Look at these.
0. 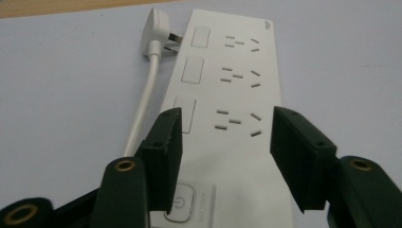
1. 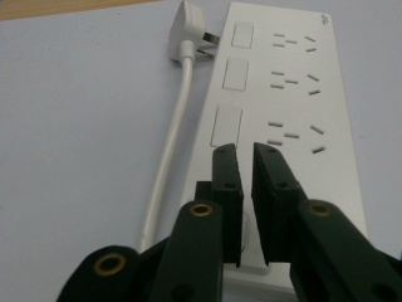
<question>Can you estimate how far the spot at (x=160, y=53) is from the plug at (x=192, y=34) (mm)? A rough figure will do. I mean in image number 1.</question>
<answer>41 mm</answer>
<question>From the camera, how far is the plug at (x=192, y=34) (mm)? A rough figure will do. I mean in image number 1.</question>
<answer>196 mm</answer>
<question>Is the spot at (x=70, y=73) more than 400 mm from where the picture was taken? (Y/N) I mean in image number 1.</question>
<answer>N</answer>
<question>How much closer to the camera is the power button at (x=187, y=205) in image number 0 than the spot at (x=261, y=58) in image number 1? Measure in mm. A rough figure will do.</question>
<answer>66 mm</answer>
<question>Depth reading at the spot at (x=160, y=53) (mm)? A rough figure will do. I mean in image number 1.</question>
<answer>226 mm</answer>
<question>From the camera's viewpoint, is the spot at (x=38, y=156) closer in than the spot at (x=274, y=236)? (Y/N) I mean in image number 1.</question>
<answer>N</answer>
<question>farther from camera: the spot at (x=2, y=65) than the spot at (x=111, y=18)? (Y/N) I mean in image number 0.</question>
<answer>N</answer>
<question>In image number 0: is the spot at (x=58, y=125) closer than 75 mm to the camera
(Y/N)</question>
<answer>N</answer>
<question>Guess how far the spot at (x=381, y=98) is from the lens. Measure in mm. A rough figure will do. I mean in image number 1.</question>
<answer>198 mm</answer>
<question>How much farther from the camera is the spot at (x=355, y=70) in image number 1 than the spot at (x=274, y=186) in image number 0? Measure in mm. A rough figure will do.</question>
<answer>85 mm</answer>
